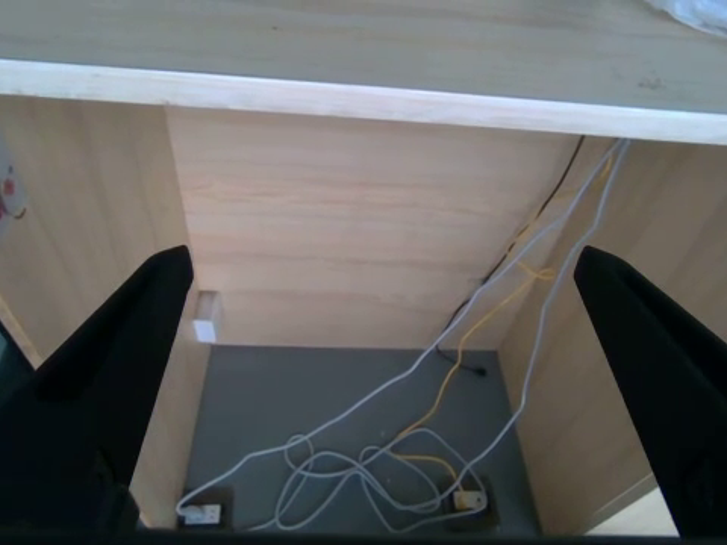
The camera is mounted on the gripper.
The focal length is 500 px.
What's the distance from my viewpoint to the spot at (155, 477)? Measure in centimetres.

82cm

What's the distance from my viewpoint to the spot at (505, 373)? Measure in centimetres.

122cm

What's the distance from my viewpoint to the spot at (84, 124)? Measure in centimetres.

51cm

What's the distance from my viewpoint to the spot at (558, 377)? Measure in centimetres.

100cm

What's the distance from my viewpoint to the spot at (470, 438)? Measure in centimetres.

113cm

What's the distance from my viewpoint to the spot at (403, 401)? Measure in centimetres.

117cm

What's the camera's distance to the spot at (244, 271)? Measure in centimetres.

103cm

How much distance lies between the spot at (155, 477) and the spot at (470, 438), point to point? Measure in centimetres.

66cm

